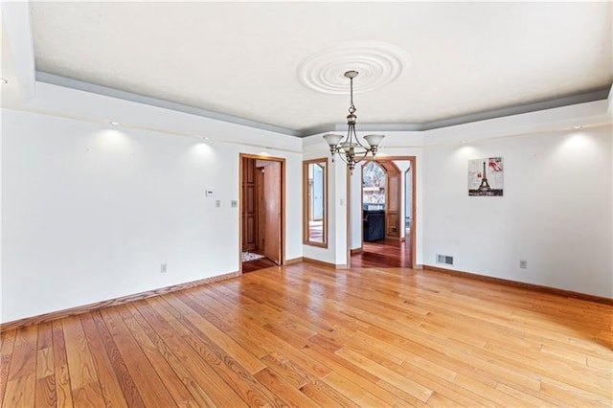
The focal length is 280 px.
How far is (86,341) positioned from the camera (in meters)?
2.75

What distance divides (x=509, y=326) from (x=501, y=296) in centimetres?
103

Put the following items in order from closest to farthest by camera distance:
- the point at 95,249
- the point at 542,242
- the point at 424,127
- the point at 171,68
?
1. the point at 171,68
2. the point at 95,249
3. the point at 542,242
4. the point at 424,127

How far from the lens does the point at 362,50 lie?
2.53m

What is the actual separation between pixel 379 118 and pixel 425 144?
40.0 inches

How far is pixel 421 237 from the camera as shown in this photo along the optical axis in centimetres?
530

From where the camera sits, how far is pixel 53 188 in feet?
10.5

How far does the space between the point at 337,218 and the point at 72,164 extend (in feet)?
13.1

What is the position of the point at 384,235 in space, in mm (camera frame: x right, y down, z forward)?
(2425, 967, 8766)

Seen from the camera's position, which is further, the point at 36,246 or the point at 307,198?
the point at 307,198

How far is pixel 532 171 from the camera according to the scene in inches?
164

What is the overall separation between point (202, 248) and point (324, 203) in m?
2.43

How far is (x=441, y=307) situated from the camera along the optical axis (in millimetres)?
3529

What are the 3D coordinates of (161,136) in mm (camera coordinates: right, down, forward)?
(-2065, -961, 4016)

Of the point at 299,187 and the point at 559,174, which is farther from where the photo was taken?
the point at 299,187

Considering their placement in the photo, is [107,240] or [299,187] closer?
[107,240]

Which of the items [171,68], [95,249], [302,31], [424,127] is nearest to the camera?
[302,31]

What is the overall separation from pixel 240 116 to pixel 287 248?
8.82 feet

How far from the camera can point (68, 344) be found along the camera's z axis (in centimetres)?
270

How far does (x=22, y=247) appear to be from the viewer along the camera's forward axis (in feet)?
9.98

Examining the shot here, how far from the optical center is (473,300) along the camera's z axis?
378 centimetres

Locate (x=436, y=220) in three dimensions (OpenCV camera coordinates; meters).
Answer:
(2.38, 0.31, 5.17)

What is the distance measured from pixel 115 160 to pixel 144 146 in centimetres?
40
